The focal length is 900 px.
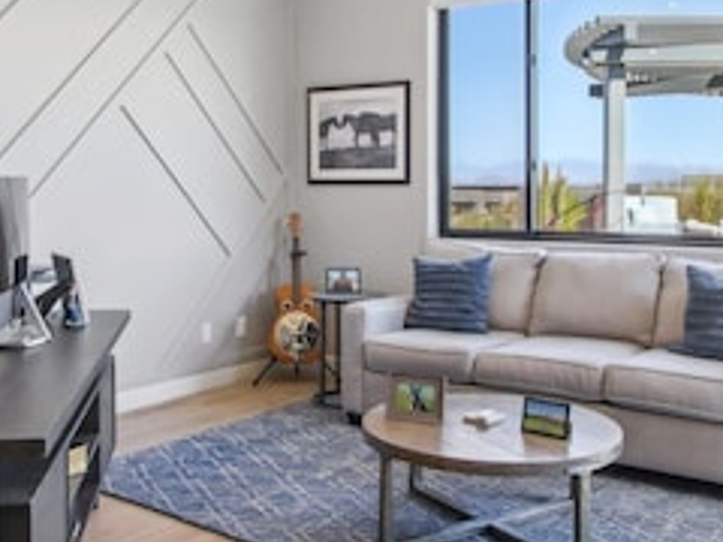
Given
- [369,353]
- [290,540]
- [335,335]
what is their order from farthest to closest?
[335,335] → [369,353] → [290,540]

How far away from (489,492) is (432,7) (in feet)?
9.88

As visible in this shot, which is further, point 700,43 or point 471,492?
point 700,43

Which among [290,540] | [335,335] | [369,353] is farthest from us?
[335,335]

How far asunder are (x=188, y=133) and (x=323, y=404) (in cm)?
176

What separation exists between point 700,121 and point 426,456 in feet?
9.12

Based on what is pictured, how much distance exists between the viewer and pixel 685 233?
15.8ft

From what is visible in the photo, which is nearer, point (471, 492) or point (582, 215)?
point (471, 492)

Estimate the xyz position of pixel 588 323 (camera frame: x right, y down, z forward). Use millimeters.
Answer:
(1108, 243, 4556)

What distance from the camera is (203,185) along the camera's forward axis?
5.37 metres

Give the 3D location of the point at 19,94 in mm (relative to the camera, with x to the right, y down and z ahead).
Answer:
(-1690, -873, 4283)

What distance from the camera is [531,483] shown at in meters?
3.86

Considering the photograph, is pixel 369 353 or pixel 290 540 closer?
pixel 290 540

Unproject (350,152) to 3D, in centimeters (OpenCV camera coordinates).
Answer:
(-8, -79, 581)

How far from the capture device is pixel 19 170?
14.1ft

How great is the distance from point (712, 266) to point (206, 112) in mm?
2921

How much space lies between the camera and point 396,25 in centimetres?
554

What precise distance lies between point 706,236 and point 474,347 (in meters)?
1.41

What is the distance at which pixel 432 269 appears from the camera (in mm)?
4807

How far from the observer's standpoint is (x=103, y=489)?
3.72m

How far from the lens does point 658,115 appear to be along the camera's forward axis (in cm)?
488

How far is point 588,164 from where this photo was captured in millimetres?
5116

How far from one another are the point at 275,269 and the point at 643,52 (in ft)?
8.74
